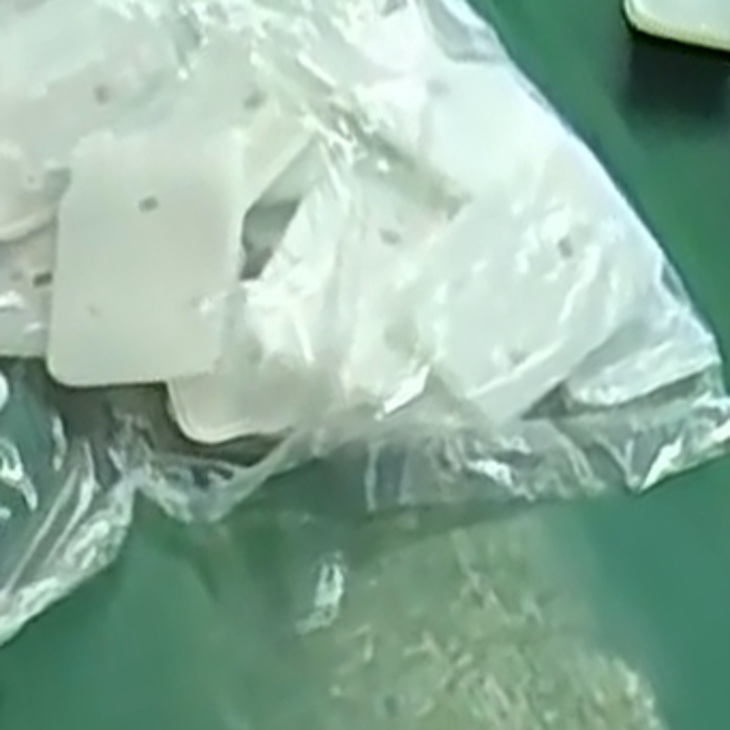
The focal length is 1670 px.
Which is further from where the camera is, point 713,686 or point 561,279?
point 561,279

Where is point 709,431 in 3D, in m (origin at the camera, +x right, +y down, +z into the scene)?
(0.077, 0.015, 0.376)

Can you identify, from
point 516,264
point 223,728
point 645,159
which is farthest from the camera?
point 645,159

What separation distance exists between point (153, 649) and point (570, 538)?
0.311 feet

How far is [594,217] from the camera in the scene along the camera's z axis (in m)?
0.39

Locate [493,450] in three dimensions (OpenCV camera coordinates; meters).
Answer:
(0.028, 0.019, 0.369)

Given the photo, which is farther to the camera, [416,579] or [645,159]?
[645,159]

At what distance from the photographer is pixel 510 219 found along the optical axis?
377 mm

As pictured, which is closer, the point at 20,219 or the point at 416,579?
the point at 416,579

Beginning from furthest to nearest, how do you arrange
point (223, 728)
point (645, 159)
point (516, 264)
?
point (645, 159) > point (516, 264) > point (223, 728)

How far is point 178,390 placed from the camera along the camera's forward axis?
0.37 meters

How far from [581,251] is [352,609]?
0.10 metres

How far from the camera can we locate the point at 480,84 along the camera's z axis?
0.39m

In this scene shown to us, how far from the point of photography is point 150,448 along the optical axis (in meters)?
0.37

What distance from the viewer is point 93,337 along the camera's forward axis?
37.7 cm

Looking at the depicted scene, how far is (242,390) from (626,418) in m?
0.09

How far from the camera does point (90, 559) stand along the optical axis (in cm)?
34.3

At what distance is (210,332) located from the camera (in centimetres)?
36.4

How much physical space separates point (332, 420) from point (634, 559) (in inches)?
2.85

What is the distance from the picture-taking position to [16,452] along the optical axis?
0.37 m

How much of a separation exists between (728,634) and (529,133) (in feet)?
0.40

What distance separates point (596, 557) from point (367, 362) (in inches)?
2.62

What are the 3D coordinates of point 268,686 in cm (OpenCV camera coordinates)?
(-2.0, 6.7, 34.5)
